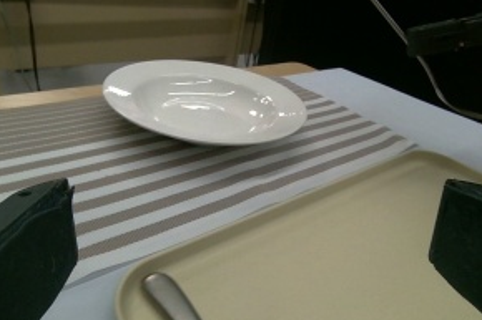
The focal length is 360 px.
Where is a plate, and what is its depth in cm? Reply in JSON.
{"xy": [205, 103], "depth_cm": 43.6}
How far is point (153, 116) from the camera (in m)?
0.379
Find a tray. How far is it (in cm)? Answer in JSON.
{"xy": [324, 302], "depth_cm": 21.9}
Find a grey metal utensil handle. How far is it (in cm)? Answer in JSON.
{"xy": [163, 289], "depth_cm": 20.3}
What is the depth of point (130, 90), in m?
0.378
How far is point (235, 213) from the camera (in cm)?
28.2
